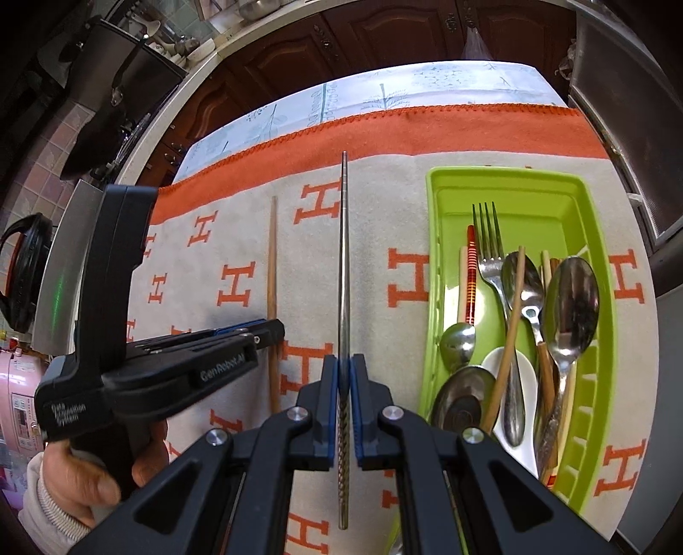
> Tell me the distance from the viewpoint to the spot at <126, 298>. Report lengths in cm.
8.1 centimetres
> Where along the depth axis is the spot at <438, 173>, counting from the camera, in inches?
5.7 inches
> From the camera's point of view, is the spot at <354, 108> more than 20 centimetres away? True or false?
true
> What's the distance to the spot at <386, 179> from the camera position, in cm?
20.8 centimetres
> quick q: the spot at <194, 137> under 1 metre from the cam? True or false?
true
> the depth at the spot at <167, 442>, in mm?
230 millimetres
